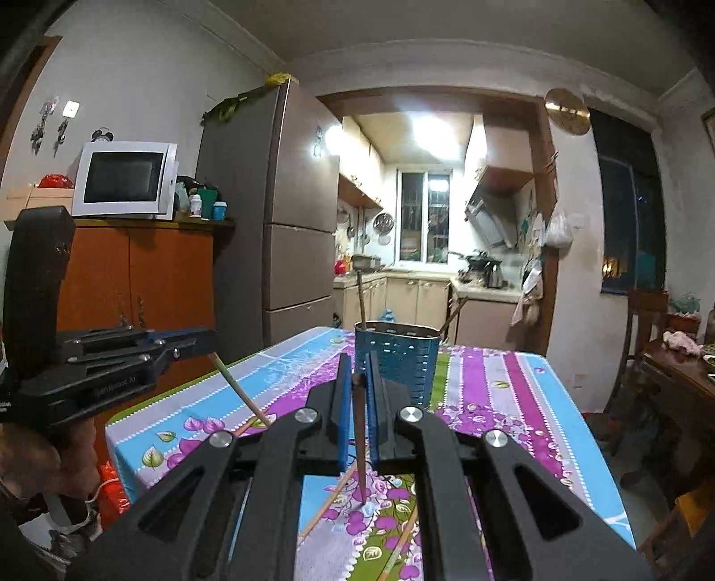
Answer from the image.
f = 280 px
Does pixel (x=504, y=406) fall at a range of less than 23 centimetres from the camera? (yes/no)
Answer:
no
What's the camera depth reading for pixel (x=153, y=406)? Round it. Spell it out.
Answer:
thirty-seven centimetres
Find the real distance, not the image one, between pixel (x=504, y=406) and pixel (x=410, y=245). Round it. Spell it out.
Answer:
three hundred forty-nine centimetres
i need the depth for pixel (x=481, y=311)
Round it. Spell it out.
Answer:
one hundred seventy-four centimetres
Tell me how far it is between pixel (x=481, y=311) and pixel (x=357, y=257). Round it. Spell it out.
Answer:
one hundred eighty-eight centimetres
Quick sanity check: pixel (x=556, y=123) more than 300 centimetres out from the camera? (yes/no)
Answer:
no
